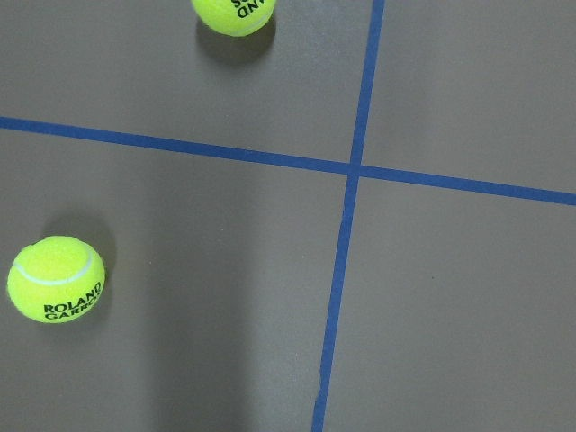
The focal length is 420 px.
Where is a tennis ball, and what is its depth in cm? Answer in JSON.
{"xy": [57, 274], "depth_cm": 30.8}
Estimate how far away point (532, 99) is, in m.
0.361
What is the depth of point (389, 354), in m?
0.371
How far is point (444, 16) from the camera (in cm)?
35.9
